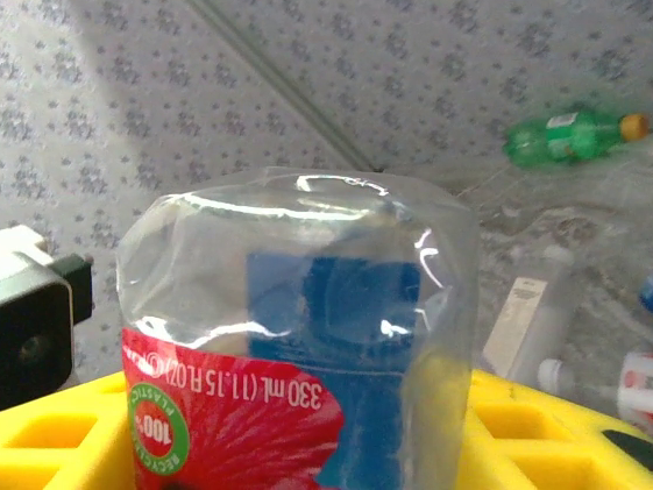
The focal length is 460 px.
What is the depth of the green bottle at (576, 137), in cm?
58.0
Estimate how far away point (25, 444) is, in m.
0.066
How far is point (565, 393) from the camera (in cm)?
40.5
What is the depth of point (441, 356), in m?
0.064
